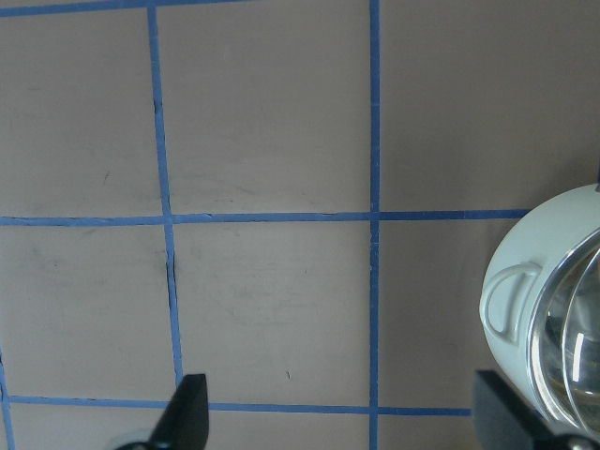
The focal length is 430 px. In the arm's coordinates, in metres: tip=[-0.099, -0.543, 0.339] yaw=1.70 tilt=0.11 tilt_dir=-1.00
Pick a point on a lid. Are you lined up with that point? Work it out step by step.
Lid: at (567, 391)
Spot straight below the gripper: (341, 232)
Gap right in the picture: about 0.218 m
Gap up in the picture: about -0.140 m
Picture right, in the arm's axes = (cos(yaw), sin(yaw)) = (cos(1.70), sin(1.70)) = (-0.129, 0.992)
Picture up, in the arm's axes = (-sin(yaw), cos(yaw)) = (-0.992, -0.129)
Move = gap right * picture right + gap up * picture up = 0.218 * (-0.129, 0.992) + (-0.140) * (-0.992, -0.129) = (0.111, 0.234) m
Goal = tip + move = (-0.099, -0.543) + (0.111, 0.234) = (0.012, -0.309) m
Distance to move = sqrt(0.111^2 + 0.234^2) = 0.259 m
Lined up (within 0.02 m)? 0.259 >= 0.02, so no
